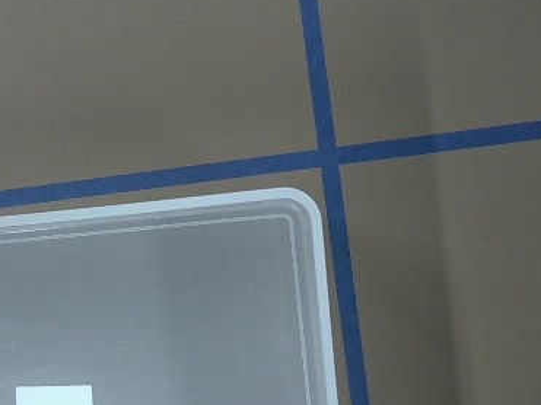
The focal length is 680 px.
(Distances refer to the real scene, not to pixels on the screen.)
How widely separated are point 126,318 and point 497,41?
25.2 centimetres

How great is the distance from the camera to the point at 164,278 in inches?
14.79

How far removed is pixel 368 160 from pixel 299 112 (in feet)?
0.15

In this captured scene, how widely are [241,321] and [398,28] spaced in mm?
181

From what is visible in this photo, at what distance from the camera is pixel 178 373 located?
377 mm

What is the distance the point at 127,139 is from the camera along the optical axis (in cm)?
37.6

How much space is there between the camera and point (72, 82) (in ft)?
1.24

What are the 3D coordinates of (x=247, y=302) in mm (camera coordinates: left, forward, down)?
(13, 373, 54)

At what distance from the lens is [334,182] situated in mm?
369

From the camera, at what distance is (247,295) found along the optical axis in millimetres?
373

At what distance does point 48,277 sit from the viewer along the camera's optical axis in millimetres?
380

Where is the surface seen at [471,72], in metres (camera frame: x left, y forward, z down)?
(-0.108, 0.363, -0.070)

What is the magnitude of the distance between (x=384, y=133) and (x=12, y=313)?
9.05 inches

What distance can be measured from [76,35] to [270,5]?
0.11 m

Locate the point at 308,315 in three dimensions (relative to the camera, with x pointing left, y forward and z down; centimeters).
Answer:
(-2.0, 37.1, 6.1)

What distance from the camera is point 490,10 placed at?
36.1 cm

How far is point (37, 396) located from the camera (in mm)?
382

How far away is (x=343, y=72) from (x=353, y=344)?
148 mm
